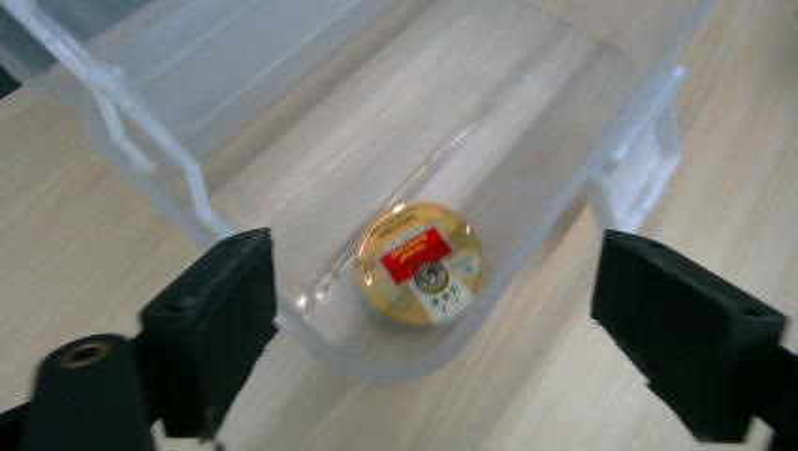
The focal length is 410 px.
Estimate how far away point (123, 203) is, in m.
0.264
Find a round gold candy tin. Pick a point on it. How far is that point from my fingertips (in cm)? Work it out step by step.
Where the fingertips would meet: pixel (433, 252), depth ≈ 11.4 cm
Round gold candy tin: pixel (420, 267), depth ≈ 22.5 cm
Forward = object depth - fingertip depth = 22.5 - 11.4 = 11.1 cm
Right of the fingertips ≈ 0.2 cm
Down from the fingertips ≈ 1.6 cm
Distance = sqrt(forward^2 + right^2 + down^2) = sqrt(11.1^2 + 0.2^2 + 1.6^2) = 11.2 cm
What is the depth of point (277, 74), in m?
0.310
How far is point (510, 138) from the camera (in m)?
0.285
